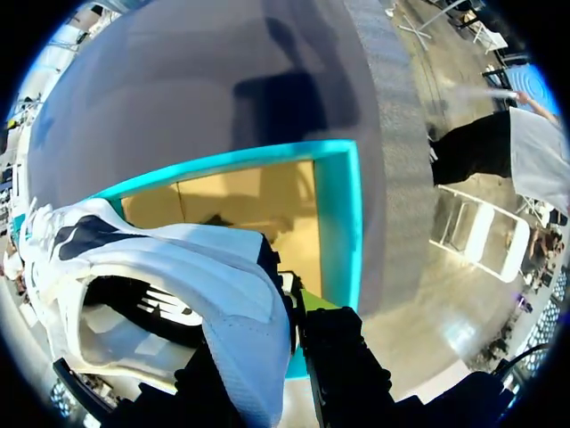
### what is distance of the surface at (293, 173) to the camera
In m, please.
0.260

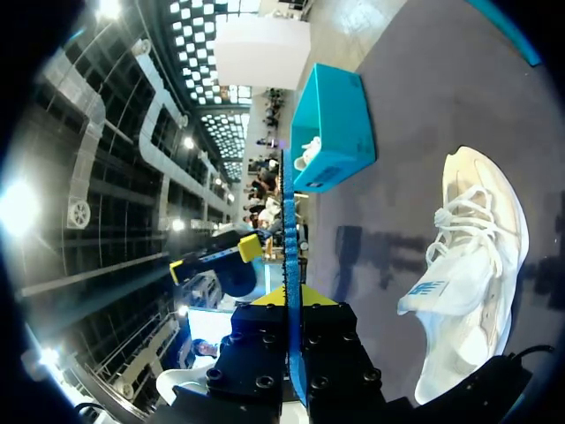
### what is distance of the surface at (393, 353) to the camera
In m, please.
0.260

